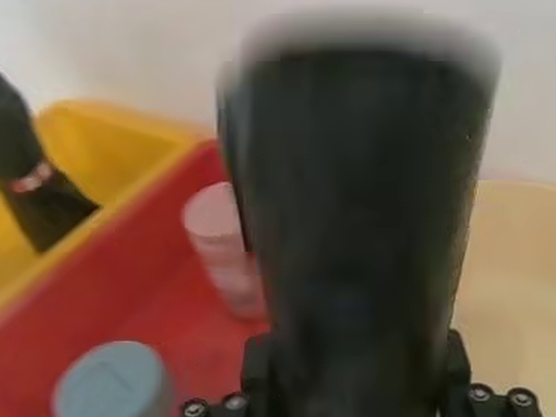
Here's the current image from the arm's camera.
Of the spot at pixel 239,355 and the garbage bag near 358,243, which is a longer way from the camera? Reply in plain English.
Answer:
Between the spot at pixel 239,355 and the garbage bag near 358,243, the greater distance from the camera belongs to the spot at pixel 239,355.
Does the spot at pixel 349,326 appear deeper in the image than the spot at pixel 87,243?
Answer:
nope
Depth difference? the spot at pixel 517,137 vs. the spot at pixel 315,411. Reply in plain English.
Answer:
Along the optical axis, the spot at pixel 517,137 is offset behind the spot at pixel 315,411 by 174 millimetres.
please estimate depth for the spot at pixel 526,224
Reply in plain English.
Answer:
The z-distance from the camera to the spot at pixel 526,224 is 323 millimetres.
